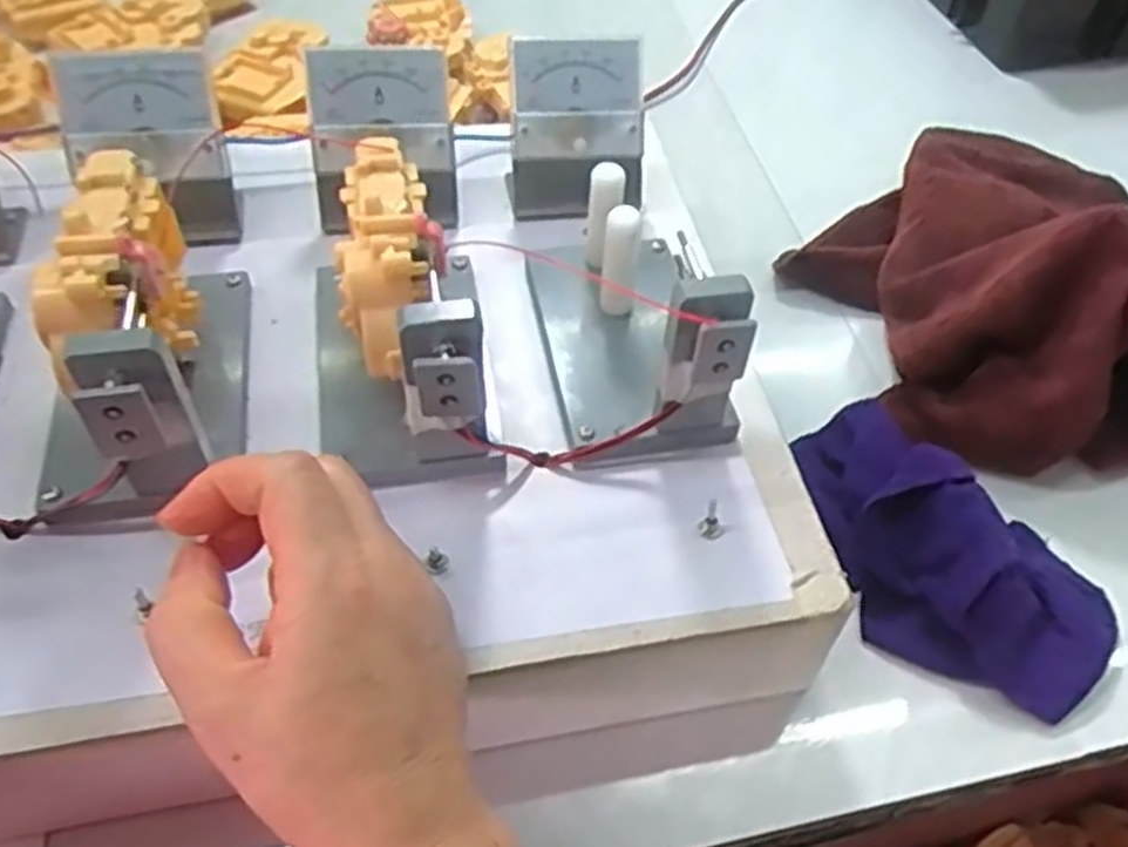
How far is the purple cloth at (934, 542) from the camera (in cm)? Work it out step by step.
Edges: (794, 440), (1077, 707)
Actual span ≈ 17.2 cm
Span in pixels = √((1077 − 794)² + (707 − 440)²) = 389 px
Focal length ≈ 940 px
Depth = focal length × actual span / span in pixels = 940 × 17.2 / 389 = 41.6 cm
